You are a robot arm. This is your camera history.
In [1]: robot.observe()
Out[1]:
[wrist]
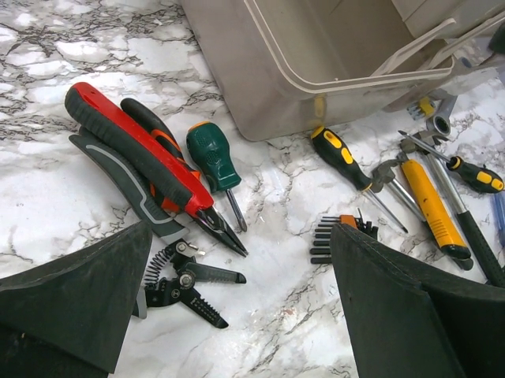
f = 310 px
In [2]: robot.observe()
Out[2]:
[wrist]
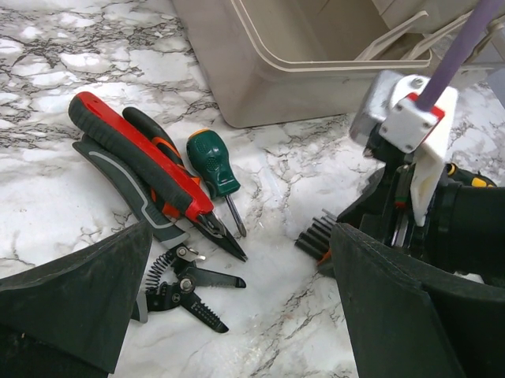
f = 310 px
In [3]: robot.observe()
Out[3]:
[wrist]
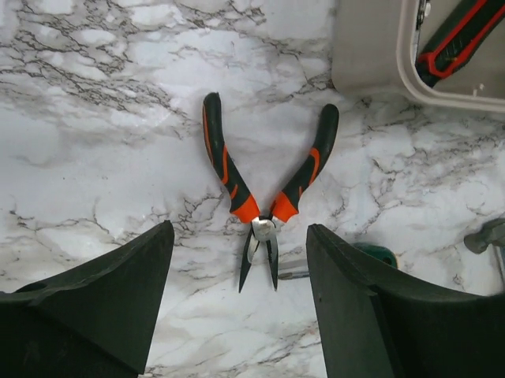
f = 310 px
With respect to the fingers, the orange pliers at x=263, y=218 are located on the right.
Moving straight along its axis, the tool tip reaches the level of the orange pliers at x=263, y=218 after 5.7 cm.
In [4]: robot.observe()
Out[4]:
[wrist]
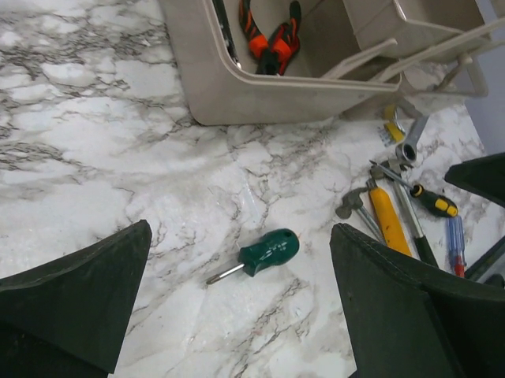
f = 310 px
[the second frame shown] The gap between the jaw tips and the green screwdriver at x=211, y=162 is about 12.1 cm.
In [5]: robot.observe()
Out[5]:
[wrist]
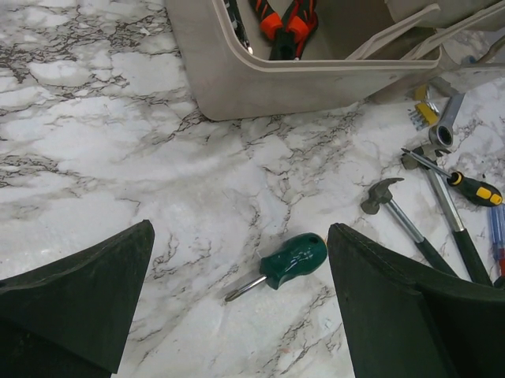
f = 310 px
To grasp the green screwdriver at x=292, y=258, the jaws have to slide right.
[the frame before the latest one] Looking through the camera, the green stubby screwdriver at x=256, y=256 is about 28.0 cm away.
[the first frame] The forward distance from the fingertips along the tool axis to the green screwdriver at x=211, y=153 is 10.5 cm.
